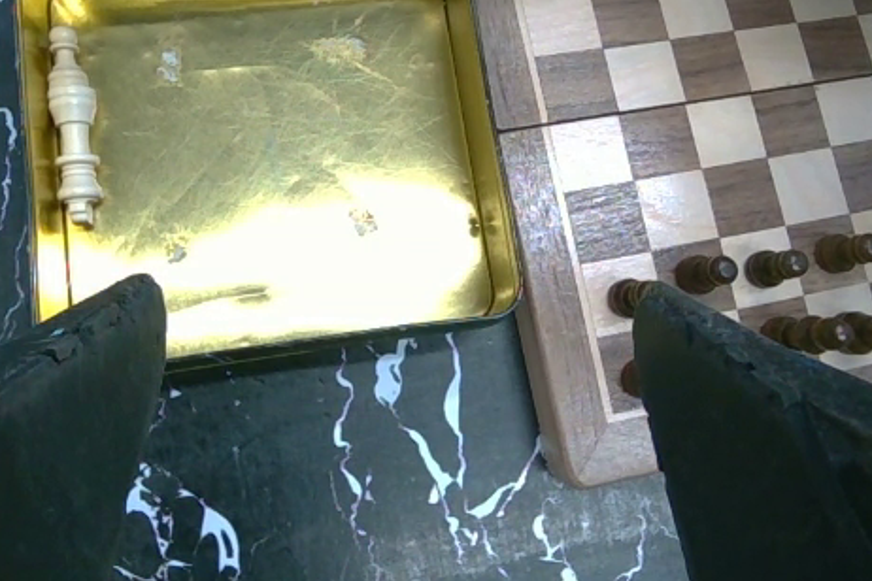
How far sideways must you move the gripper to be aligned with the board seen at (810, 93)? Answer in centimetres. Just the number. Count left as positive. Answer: -17.7
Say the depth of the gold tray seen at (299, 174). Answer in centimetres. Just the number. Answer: 34.1
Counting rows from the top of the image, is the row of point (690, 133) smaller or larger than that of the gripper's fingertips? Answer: smaller
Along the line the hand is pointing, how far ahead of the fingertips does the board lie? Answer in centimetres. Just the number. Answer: 18.0
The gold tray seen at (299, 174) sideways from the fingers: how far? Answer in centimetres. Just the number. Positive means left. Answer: 4.4
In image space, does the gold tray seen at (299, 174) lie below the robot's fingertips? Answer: no
